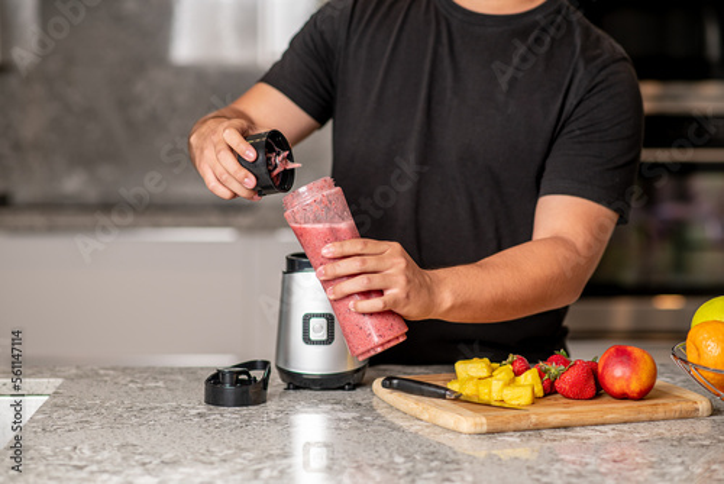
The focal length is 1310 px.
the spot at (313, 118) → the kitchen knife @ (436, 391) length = 2.1 ft
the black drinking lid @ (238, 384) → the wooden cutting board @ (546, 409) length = 1.2 ft
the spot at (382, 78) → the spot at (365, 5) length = 0.4 ft
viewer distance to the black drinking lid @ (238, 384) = 5.3 ft
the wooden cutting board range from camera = 5.0 ft
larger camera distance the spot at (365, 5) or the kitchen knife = the spot at (365, 5)
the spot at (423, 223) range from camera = 6.5 ft
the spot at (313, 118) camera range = 6.7 ft
